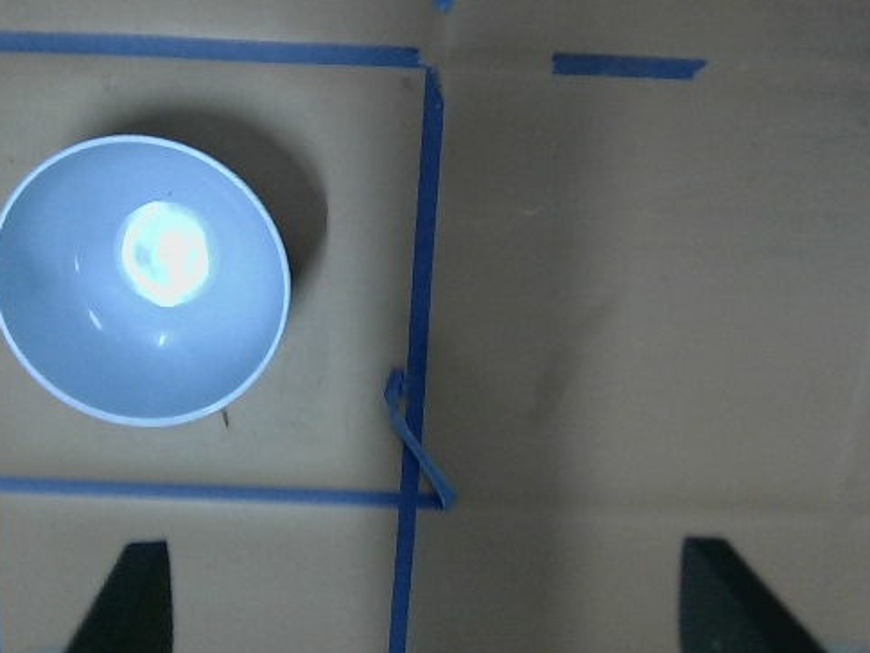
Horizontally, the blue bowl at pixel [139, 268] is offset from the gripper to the left.
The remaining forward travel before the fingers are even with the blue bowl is 0.270 m.
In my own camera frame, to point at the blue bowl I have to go up.
